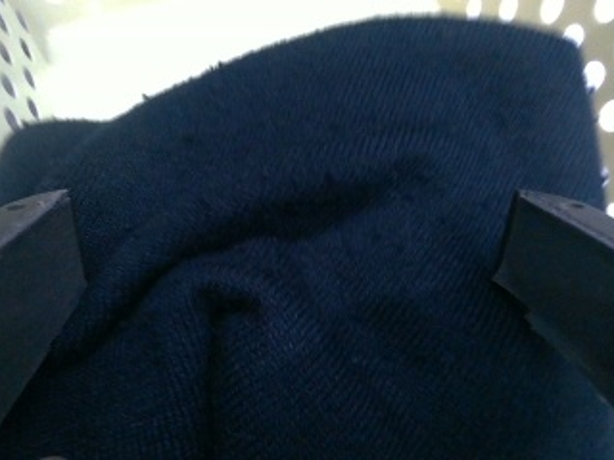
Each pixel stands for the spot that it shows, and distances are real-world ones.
What distance separates the spot at (91, 154) from the spot at (530, 167)? Write numbers in words. -> eleven centimetres
Determine whether the spot at (91, 154) is positioned at a distance of less than 12 centimetres from the camera. True or false? -> true
Is the spot at (461, 221) out past 6.9 centimetres from the camera? True or false? -> true
Length of the straight line joining the spot at (461, 221) and the spot at (206, 207)? Write numbers in words. -> six centimetres
